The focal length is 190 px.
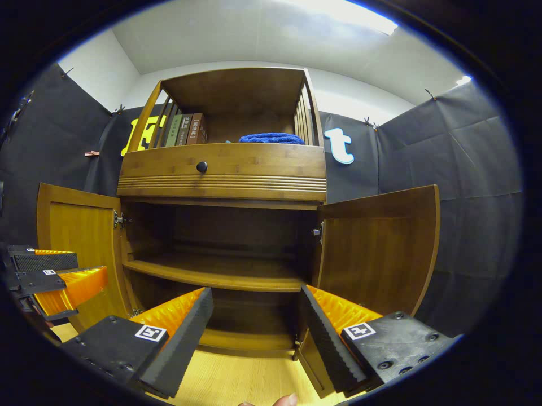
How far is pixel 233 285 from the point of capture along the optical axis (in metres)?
0.10

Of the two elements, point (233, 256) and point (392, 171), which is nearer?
point (233, 256)

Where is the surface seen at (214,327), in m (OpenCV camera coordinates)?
(-0.053, 0.141, 0.132)

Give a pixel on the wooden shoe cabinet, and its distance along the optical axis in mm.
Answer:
[222,169], 104 mm

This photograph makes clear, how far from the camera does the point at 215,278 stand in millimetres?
113

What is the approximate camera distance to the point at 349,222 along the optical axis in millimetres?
79

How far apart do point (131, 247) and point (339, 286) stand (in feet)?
0.52

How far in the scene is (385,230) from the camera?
56mm

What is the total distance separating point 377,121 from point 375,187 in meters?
0.19

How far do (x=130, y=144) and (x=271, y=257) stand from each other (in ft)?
0.64

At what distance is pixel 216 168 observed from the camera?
4.09 inches

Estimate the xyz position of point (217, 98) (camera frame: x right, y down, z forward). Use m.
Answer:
(-0.061, -0.146, 0.180)

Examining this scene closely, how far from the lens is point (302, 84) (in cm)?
15.2

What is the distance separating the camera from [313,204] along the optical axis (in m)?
0.11

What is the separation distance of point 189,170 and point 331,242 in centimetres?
9.7

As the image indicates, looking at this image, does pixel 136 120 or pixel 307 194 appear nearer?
pixel 307 194

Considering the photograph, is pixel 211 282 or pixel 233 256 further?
pixel 233 256

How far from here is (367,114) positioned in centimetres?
33.1
